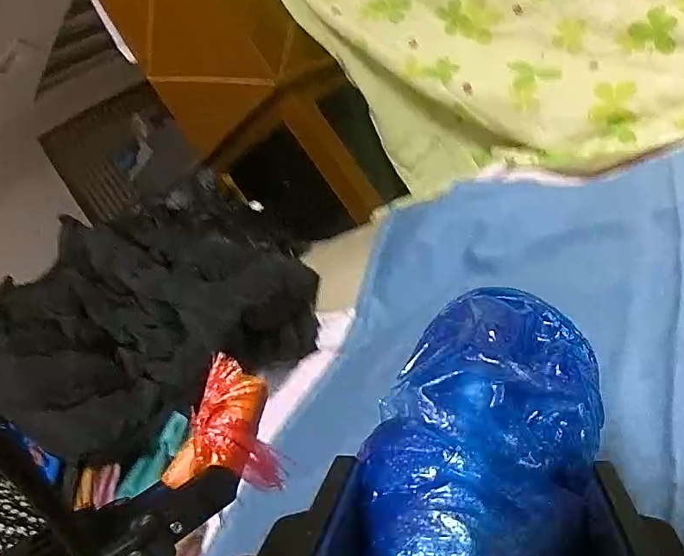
Give the pixel coordinates of the crumpled blue plastic bag. Write None for anything that's not in the picture.

(484, 479)

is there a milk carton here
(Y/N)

N

